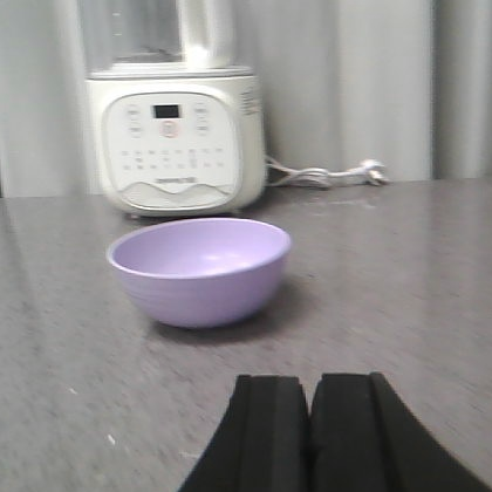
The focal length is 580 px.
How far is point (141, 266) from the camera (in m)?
0.458
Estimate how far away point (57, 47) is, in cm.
80.6
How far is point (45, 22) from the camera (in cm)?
79.3
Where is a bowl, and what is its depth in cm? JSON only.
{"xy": [224, 252], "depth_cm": 49.1}
